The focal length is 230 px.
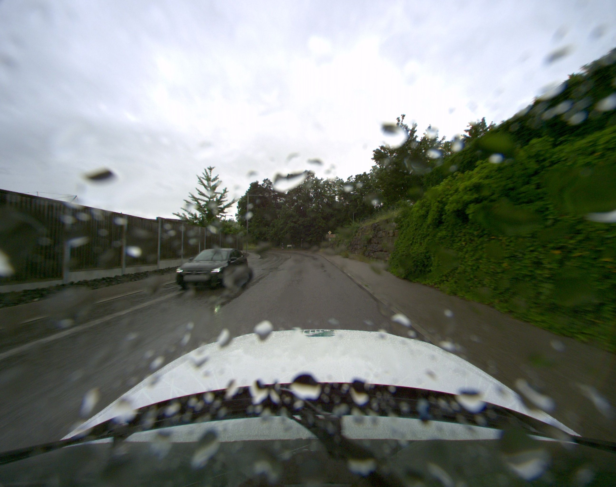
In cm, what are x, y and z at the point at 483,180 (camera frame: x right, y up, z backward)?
(434, 155, -583)

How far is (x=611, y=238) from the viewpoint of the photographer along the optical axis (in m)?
3.37

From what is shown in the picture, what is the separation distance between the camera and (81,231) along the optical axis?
348 inches

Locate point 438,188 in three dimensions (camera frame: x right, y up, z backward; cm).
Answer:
(436, 184, -797)

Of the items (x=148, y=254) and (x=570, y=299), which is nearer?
(x=570, y=299)

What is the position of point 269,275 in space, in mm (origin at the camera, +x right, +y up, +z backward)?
(-2225, -1690, -11998)

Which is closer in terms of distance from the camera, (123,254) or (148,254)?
(123,254)

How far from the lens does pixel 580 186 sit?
3.99 m

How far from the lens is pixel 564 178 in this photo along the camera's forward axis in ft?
14.3

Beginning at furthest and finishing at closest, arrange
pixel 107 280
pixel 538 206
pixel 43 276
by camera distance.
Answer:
pixel 107 280
pixel 43 276
pixel 538 206

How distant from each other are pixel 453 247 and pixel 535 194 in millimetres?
2573

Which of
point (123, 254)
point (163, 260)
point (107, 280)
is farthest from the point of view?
point (163, 260)

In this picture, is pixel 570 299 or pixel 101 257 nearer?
pixel 570 299

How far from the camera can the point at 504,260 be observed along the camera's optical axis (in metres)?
5.13

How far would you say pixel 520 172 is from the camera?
4852 mm

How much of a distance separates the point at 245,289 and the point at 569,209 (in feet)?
27.1

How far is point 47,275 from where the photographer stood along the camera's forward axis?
7.81 m

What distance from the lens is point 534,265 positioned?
14.5 ft

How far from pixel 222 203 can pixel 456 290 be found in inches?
912

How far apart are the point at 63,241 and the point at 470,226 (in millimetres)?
13512

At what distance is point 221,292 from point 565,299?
9072 millimetres

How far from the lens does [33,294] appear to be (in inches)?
259

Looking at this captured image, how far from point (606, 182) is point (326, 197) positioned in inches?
2106
